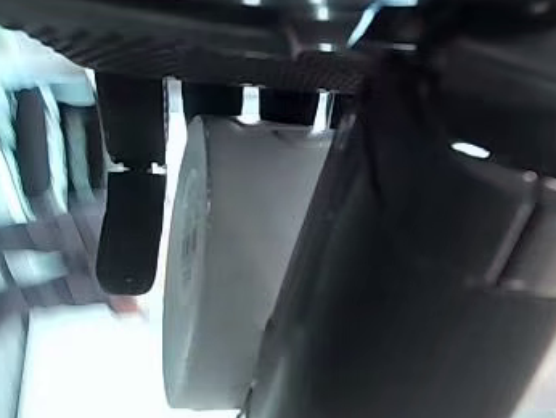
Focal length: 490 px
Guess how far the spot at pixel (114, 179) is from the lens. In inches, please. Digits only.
6.1
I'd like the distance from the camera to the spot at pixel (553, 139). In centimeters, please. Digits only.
5.4
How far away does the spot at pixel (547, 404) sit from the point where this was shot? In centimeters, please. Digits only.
10.9
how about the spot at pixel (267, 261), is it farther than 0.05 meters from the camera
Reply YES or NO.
YES
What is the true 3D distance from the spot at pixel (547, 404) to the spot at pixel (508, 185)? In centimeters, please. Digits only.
8.3
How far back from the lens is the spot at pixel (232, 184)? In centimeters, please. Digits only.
9.7
